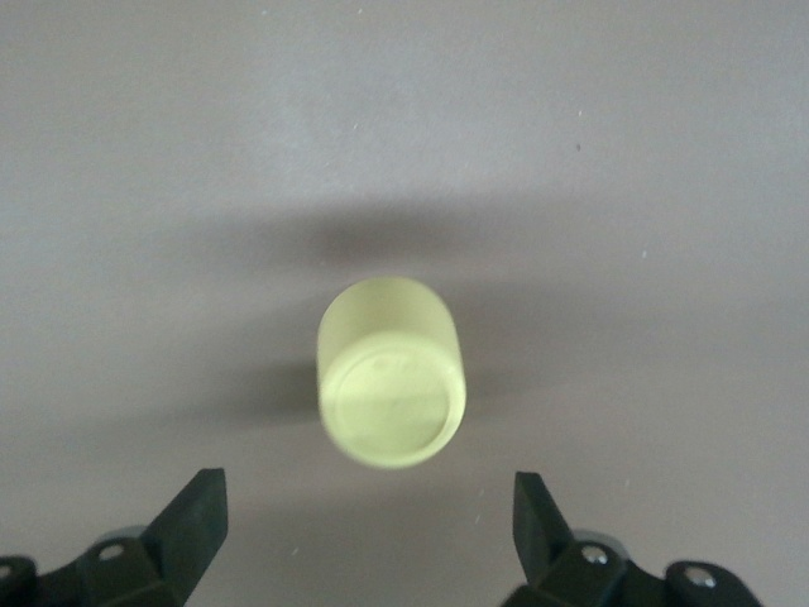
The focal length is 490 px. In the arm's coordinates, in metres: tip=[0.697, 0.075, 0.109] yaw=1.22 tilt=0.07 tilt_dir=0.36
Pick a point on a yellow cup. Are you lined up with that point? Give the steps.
Yellow cup: pixel (392, 386)
Going straight down, the gripper lands at: (375, 447)
Error right in the picture ≈ 0.007 m
Error up in the picture ≈ 0.026 m
Picture right, in the arm's axes = (cos(yaw), sin(yaw)) = (cos(1.22), sin(1.22)) = (0.344, 0.939)
Picture up, in the arm's axes = (-sin(yaw), cos(yaw)) = (-0.939, 0.344)
Move = error right · picture right + error up · picture up = 0.007 · (0.344, 0.939) + 0.026 · (-0.939, 0.344) = (-0.022, 0.016) m
Goal = tip + move = (0.697, 0.075) + (-0.022, 0.016) = (0.675, 0.091) m
Length of the move = √((-0.022)² + 0.016²) = 0.027 m
Lined up (within 0.02 m)? 0.027 ≥ 0.02, so no
